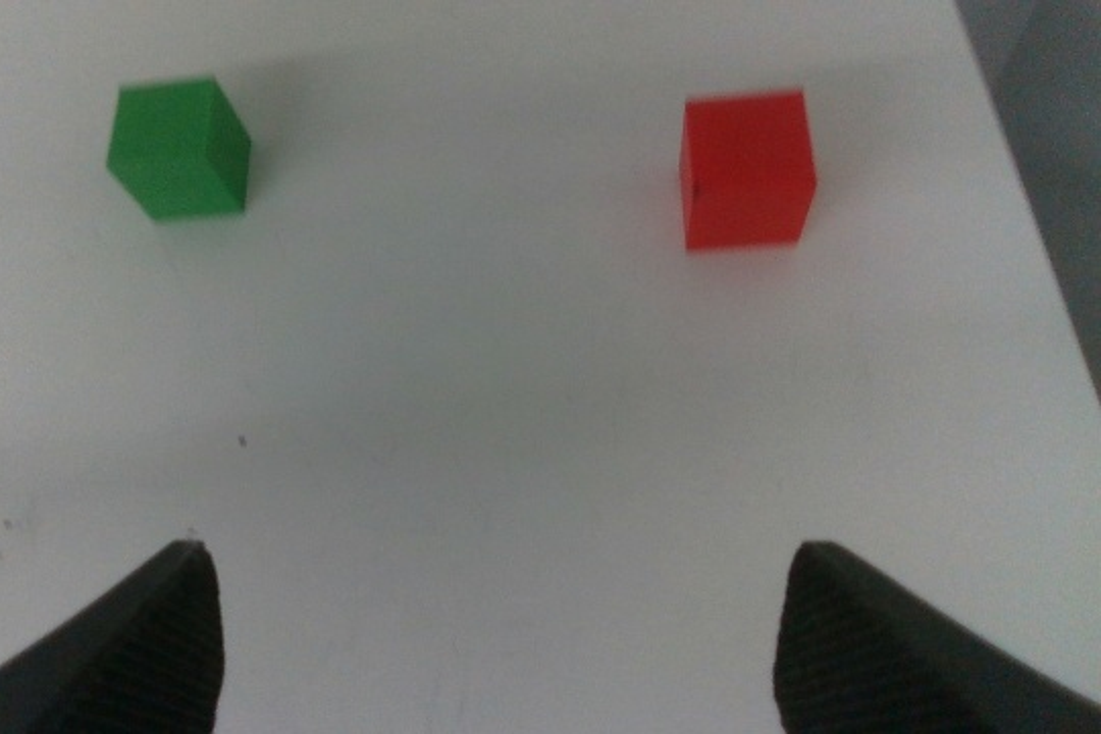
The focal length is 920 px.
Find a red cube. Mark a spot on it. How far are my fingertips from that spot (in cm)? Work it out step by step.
Where the fingertips would meet: at (500, 610), depth ≈ 11.9 cm
Red cube: at (745, 149), depth ≈ 38.8 cm
Ahead = object depth - fingertip depth = 38.8 - 11.9 = 26.9 cm
Right of the fingertips ≈ 11.7 cm
Down from the fingertips ≈ -12.2 cm
Distance = √(ahead² + right² + down²) = √(26.9² + 11.7² + (-12.2)²) = 31.8 cm
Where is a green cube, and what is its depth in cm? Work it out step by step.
Pixel: (178, 145)
Opposite edges: (108, 156), (250, 142)
Apparent span = √((250 - 108)² + (156 - 142)²) = 143 px
Physical span ≈ 7.2 cm
Depth = focal length · physical span / apparent span = 920 · 7.2 / 143 = 46.3 cm
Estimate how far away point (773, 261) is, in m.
0.42
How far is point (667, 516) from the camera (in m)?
0.39
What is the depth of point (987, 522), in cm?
36.8
